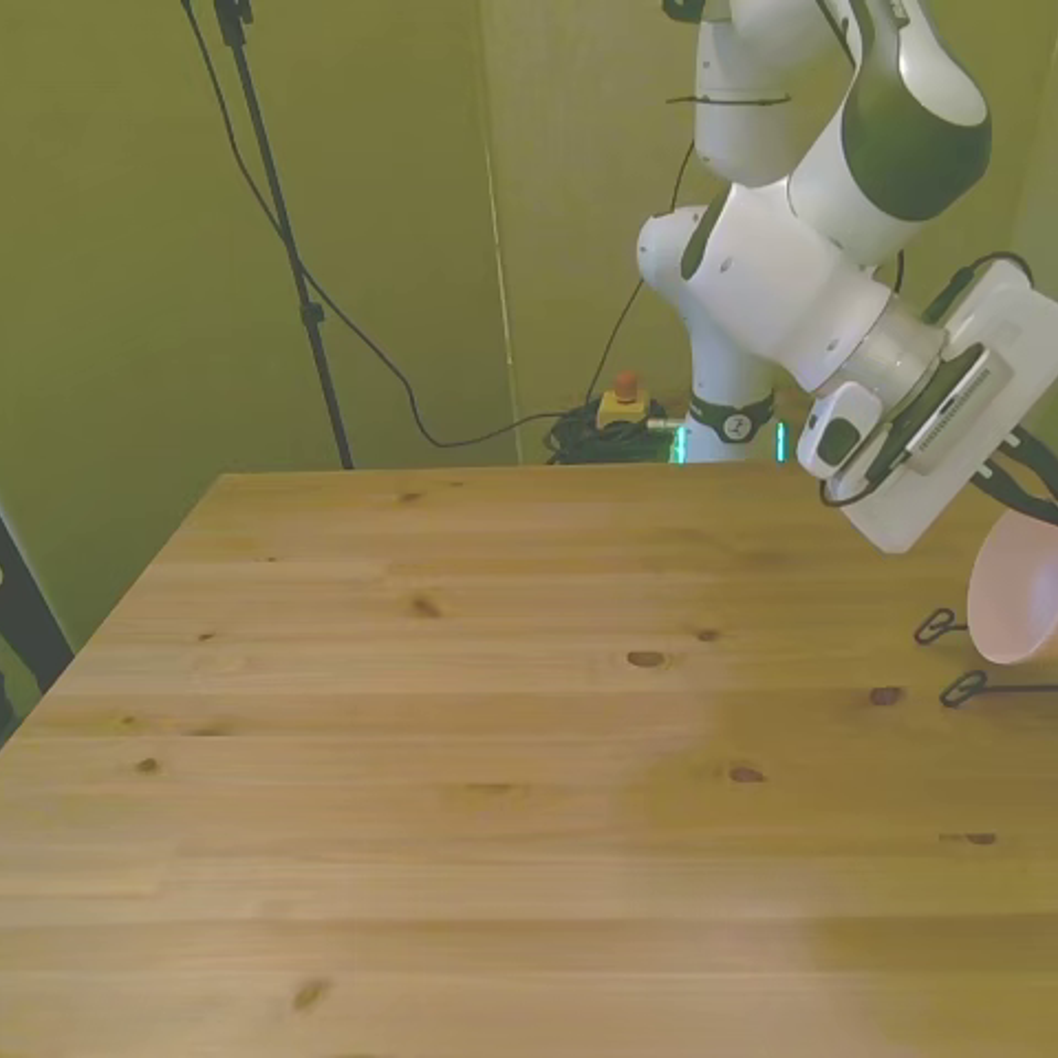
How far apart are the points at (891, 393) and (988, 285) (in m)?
0.099
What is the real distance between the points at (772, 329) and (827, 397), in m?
0.062
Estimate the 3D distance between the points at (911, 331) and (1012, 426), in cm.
10.3
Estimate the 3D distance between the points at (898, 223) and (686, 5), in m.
0.423
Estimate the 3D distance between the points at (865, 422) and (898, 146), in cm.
16.8
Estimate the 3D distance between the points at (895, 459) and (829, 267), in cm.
13.9
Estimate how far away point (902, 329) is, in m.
0.562
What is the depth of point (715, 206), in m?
0.571
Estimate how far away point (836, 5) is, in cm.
59.7
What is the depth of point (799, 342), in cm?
57.1
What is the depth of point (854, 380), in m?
0.569
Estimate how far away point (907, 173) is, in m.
0.527
